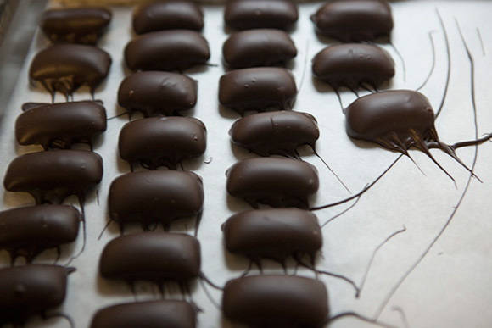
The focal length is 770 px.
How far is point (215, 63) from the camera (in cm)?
35.6
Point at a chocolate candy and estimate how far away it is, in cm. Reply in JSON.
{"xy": [54, 174], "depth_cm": 30.5}
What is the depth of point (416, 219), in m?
0.30
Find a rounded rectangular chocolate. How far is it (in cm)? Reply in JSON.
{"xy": [151, 258], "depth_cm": 28.3}
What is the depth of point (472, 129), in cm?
32.8
